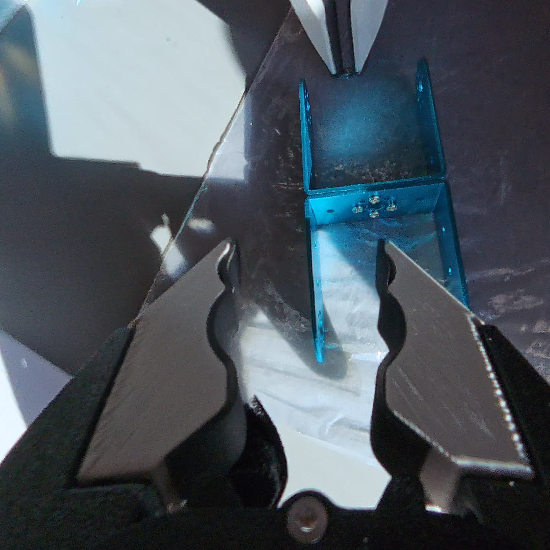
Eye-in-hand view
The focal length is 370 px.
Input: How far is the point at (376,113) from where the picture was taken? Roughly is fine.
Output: 18 cm.
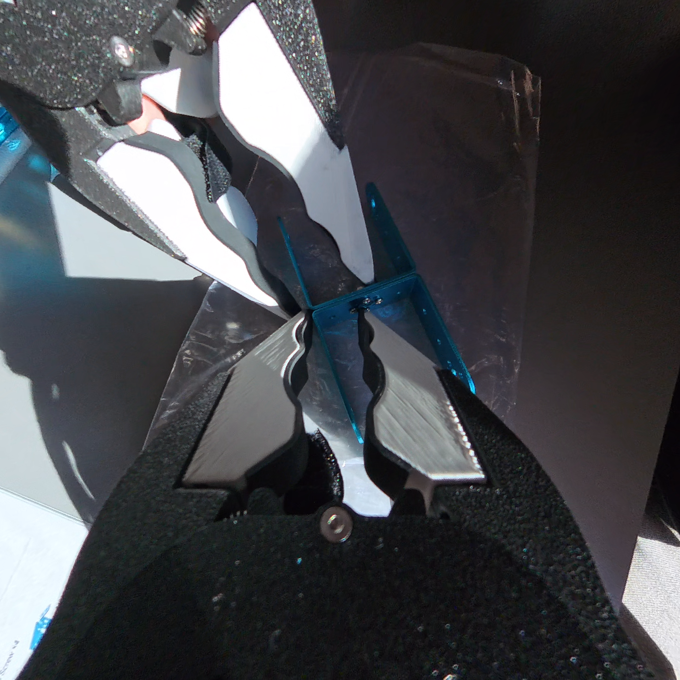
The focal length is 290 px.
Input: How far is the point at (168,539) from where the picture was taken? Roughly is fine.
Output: 5 cm.
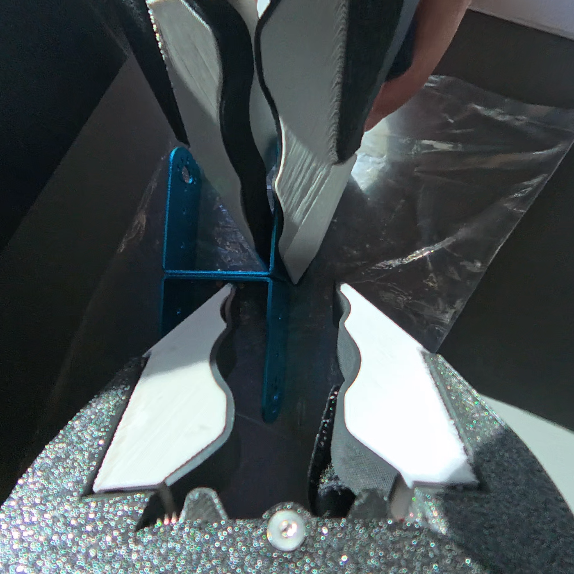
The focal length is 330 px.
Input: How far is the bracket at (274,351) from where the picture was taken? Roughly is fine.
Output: 14 cm.
